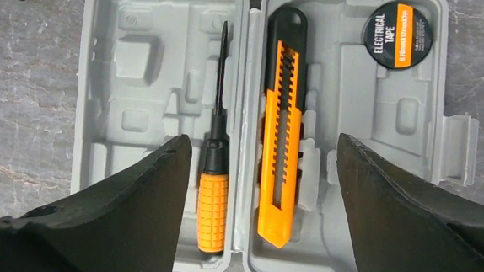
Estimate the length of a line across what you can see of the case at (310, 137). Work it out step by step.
Physical size ≈ 26.3 cm
Edges: (75, 124), (475, 147)
Size in the image = √((475 - 75)² + (147 - 124)²) = 401 px
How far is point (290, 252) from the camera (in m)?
0.253
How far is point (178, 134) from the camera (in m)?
0.261
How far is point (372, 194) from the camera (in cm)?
10.0
